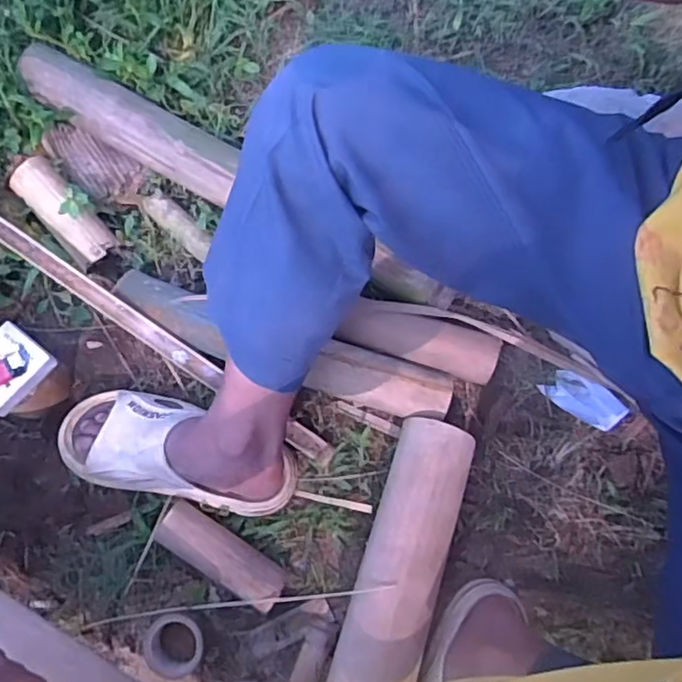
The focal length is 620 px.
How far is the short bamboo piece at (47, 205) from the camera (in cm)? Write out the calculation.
Endpoints: (20, 164), (103, 258)
Physical span ≈ 15.2 cm
Apparent span = √((103 - 20)² + (258 - 164)²) = 125 px
Depth = focal length × physical span / apparent span = 620 × 15.2 / 125 = 75.4 cm
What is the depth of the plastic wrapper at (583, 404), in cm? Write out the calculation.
Endpoints: (554, 375), (626, 417)
Physical span ≈ 10.5 cm
Apparent span = √((626 - 554)² + (417 - 375)²) = 83 px
Depth = focal length × physical span / apparent span = 620 × 10.5 / 83 = 78.4 cm
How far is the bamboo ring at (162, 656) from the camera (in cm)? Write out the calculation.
Endpoints: (172, 613), (172, 679)
Physical span ≈ 7.3 cm
Apparent span = 679 - 613 = 66 px
Depth = focal length × physical span / apparent span = 620 × 7.3 / 66 = 68.6 cm
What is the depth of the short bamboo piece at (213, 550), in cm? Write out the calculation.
Endpoints: (164, 516), (280, 595)
Physical span ≈ 15.8 cm
Apparent span = √((280 - 164)² + (595 - 516)²) = 140 px
Depth = focal length × physical span / apparent span = 620 × 15.8 / 140 = 70.0 cm
